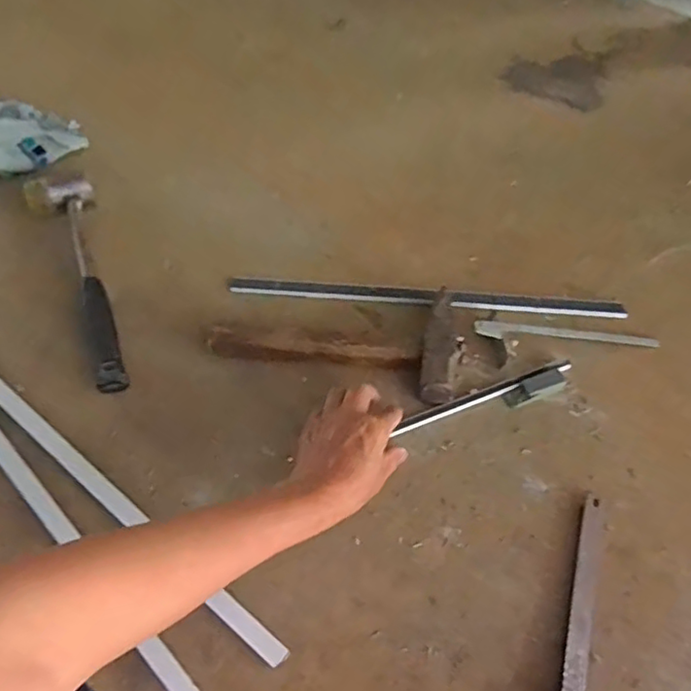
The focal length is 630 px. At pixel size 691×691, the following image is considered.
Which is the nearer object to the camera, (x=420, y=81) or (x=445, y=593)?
(x=445, y=593)

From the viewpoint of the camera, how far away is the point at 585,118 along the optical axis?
87.0 centimetres

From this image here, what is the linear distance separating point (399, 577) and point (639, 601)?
0.195 metres

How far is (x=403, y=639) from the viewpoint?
46.0cm

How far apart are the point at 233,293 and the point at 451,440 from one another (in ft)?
0.891

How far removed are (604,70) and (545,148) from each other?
0.590ft

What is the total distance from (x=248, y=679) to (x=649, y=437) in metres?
0.415

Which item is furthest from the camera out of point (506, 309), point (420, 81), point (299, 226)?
point (420, 81)

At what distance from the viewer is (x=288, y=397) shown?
0.595 m

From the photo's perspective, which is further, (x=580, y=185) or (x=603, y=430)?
(x=580, y=185)

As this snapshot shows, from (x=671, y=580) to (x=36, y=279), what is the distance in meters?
0.668

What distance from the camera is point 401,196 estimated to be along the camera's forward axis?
2.518ft

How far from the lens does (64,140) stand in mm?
788

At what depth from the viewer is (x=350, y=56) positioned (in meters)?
0.948

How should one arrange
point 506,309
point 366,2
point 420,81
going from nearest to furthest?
point 506,309 < point 420,81 < point 366,2

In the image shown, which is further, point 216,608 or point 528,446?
point 528,446

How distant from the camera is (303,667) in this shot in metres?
0.440

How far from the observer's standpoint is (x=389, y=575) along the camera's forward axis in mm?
492

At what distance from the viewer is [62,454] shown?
21.78 inches

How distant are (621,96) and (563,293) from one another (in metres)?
0.351

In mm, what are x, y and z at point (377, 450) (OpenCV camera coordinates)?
(26, 87, 502)

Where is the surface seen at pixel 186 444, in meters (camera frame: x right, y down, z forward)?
(-0.143, 0.092, 0.562)

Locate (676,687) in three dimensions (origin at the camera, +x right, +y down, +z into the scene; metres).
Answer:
(0.253, 0.260, 0.444)
